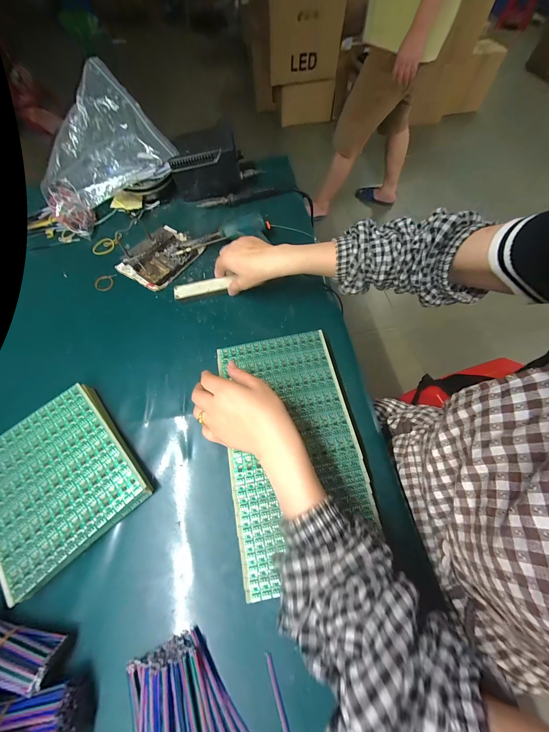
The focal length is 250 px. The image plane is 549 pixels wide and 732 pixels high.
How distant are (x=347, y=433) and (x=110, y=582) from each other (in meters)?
0.331

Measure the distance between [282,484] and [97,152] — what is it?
0.729m

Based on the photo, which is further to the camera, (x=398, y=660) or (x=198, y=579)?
(x=198, y=579)

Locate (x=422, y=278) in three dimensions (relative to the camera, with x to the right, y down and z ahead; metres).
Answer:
(0.194, -0.116, 0.329)

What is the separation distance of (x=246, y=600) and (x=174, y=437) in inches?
8.25

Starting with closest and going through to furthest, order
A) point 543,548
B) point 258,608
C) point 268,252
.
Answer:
1. point 543,548
2. point 258,608
3. point 268,252

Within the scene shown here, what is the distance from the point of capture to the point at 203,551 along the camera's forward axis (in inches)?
11.61

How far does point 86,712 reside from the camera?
23.6 centimetres

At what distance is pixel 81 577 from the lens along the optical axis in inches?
11.38

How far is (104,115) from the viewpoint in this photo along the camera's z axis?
0.494 metres

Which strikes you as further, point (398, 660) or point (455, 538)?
point (455, 538)

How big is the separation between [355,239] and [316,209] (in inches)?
55.87

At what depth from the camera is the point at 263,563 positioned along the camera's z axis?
283 millimetres

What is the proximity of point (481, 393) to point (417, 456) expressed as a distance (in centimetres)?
15.0

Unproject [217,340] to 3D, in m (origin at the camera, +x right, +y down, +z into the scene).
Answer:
(-0.098, -0.044, 0.430)

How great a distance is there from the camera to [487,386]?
0.230 metres

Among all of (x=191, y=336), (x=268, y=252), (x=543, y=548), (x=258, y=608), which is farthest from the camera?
(x=191, y=336)

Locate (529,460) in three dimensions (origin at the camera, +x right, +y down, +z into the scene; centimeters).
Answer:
(18.8, 6.9, 18.5)

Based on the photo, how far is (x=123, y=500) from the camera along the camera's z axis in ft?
0.990

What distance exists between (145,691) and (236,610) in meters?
0.096

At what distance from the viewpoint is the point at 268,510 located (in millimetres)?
300

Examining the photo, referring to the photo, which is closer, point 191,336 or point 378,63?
point 191,336

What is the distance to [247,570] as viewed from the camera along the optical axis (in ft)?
0.924
